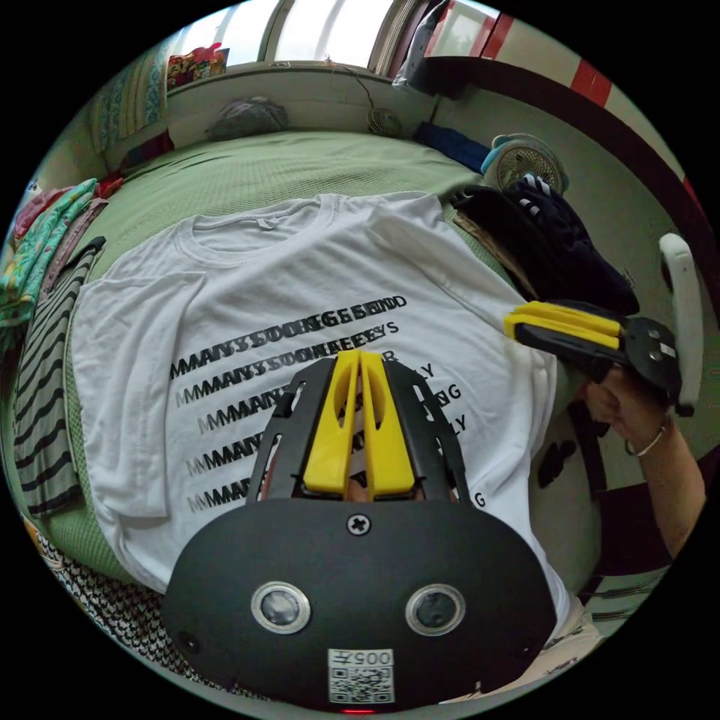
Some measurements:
Operator: what is distance of point (471,200) to the camera
I need it in inches. Format: JSON
Robot: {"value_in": 11}
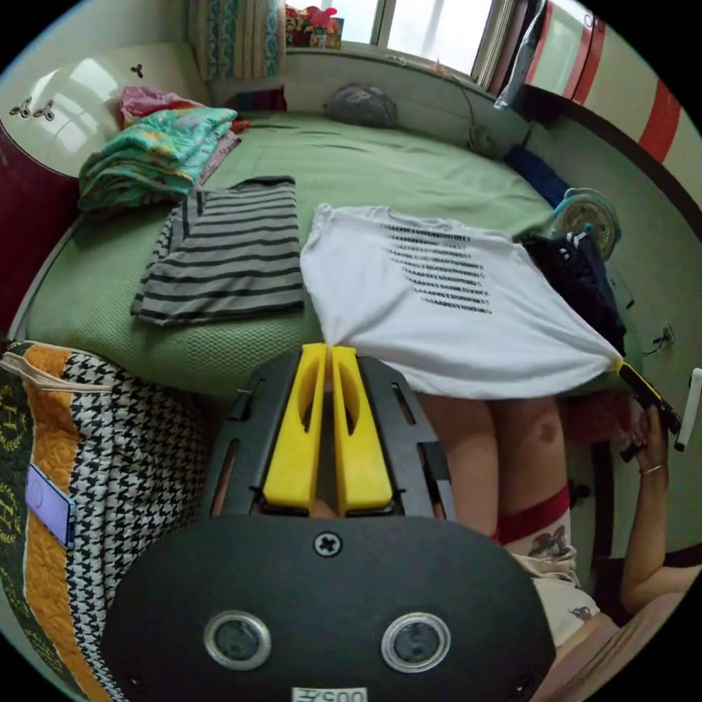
Operator: what is distance of point (156,401) to the camera
I need it in inches. Format: JSON
Robot: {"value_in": 16}
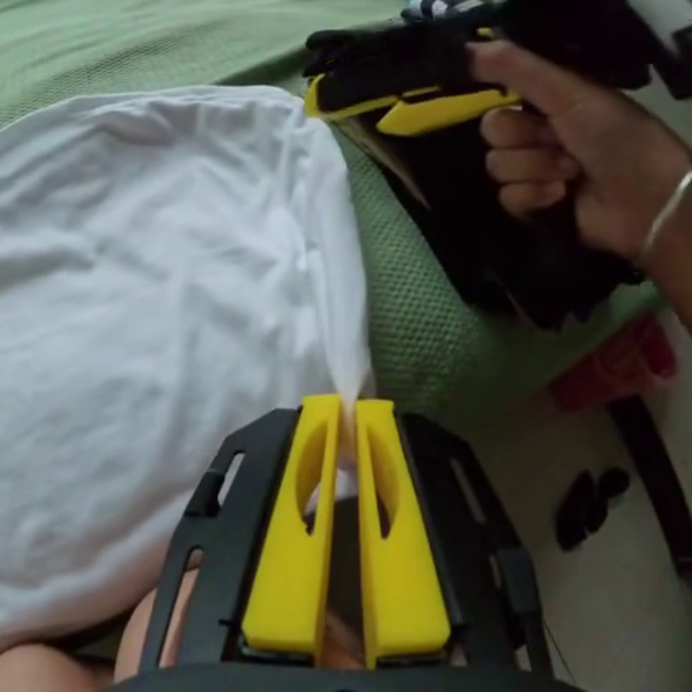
Operator: what is distance of point (229,223) to the camera
I need it in inches. Format: JSON
Robot: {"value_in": 12}
